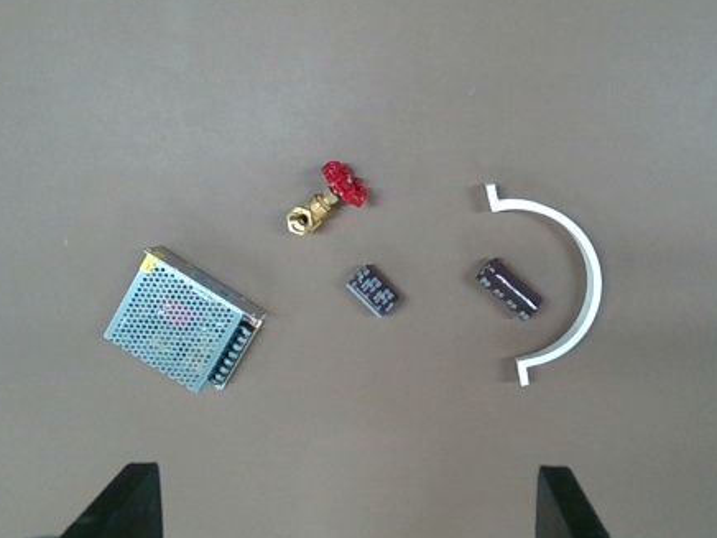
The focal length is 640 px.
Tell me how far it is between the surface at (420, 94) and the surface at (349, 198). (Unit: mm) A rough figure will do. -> around 123 mm
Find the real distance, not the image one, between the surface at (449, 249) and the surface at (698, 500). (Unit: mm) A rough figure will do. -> around 365 mm
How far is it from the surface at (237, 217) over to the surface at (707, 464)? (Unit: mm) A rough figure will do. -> around 537 mm
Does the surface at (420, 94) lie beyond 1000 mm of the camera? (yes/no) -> no
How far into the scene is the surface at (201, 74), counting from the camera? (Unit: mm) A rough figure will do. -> around 624 mm
